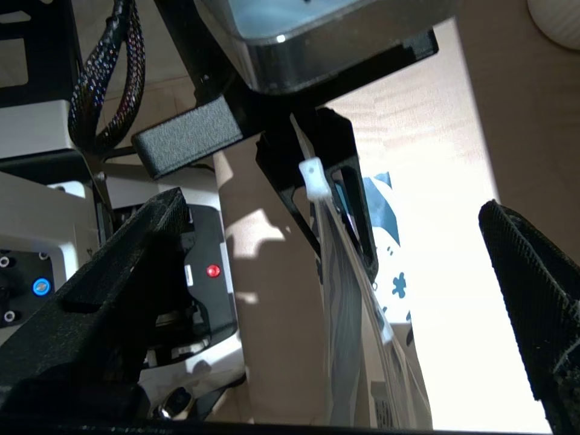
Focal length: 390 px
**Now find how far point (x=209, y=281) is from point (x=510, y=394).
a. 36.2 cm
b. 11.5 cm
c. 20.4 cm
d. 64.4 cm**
d

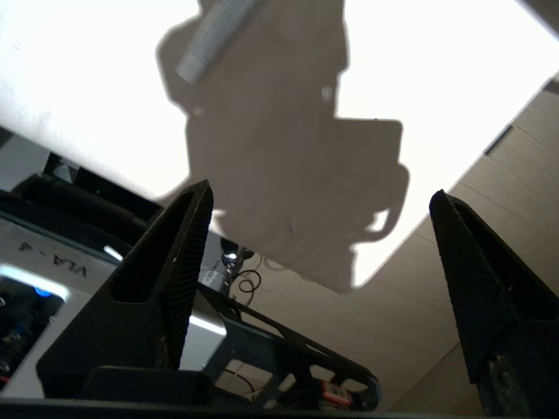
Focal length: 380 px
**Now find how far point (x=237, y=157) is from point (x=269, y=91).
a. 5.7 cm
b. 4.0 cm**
b

